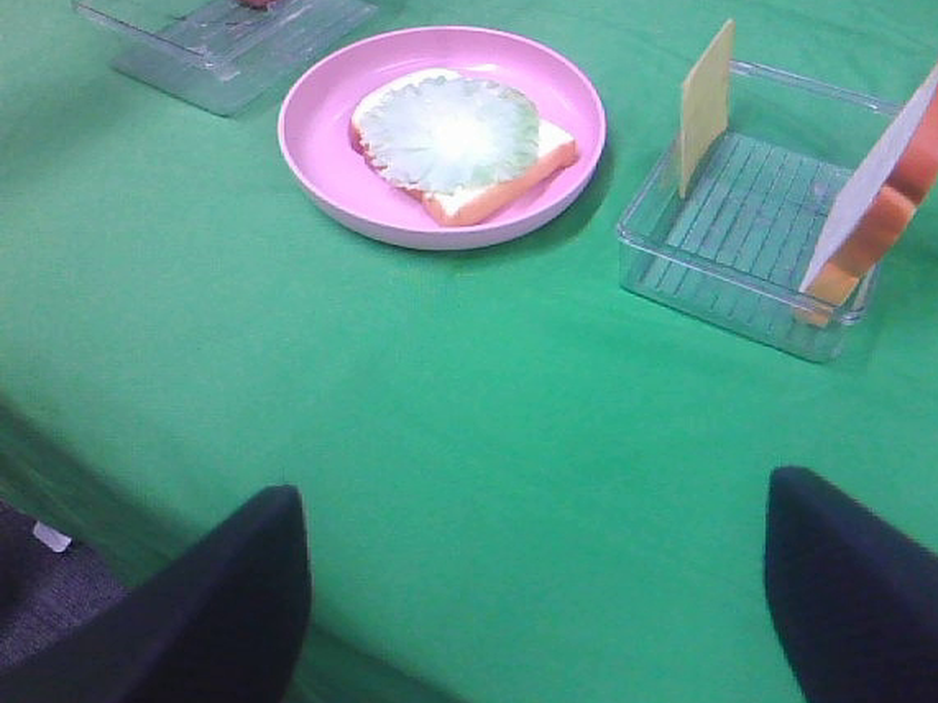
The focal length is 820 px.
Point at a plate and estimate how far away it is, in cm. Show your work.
Pixel: (334, 176)
Endpoints: (280, 137), (603, 137)
Size in pixels = 603 − 280 = 323 px
Real size ≈ 20.1 cm
Depth = focal length × real size / size in pixels = 820 × 20.1 / 323 = 51.0 cm
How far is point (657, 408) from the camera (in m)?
0.42
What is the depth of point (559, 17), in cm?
65.9
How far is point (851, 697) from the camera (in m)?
0.10
